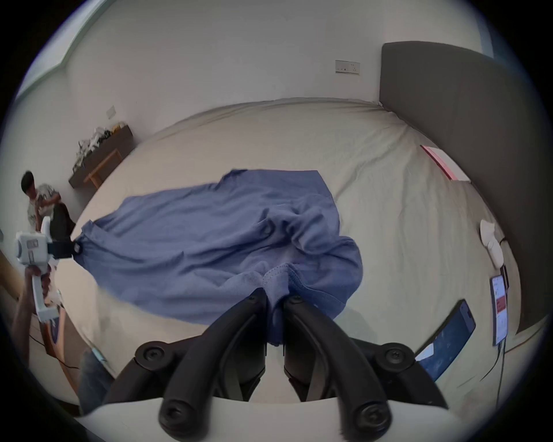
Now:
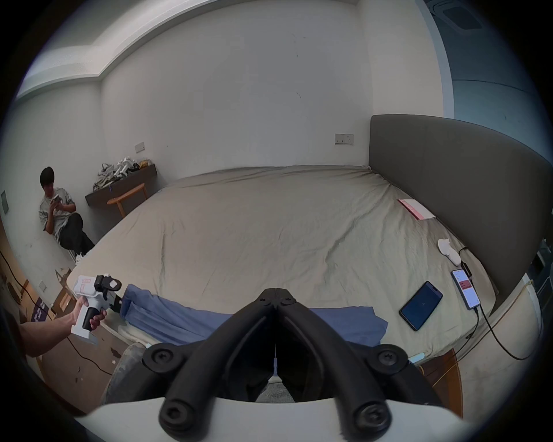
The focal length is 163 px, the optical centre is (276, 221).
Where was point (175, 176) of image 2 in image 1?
[150, 131]
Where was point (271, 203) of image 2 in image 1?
[231, 144]
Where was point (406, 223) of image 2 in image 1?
[437, 184]
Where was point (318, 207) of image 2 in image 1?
[295, 145]
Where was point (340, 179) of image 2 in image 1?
[339, 112]
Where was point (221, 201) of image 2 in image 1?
[177, 151]
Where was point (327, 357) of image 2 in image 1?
on the gripper
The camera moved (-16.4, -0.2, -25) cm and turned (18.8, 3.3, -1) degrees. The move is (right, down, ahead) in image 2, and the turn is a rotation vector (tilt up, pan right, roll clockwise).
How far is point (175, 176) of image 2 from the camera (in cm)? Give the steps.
Same point in image 1: (150, 131)
Lens distortion: too large to triangulate
Estimated depth ≈ 150.4 cm
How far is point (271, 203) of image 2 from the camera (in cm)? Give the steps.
Same point in image 1: (231, 144)
Lens distortion: too large to triangulate
Estimated depth ≈ 83.4 cm
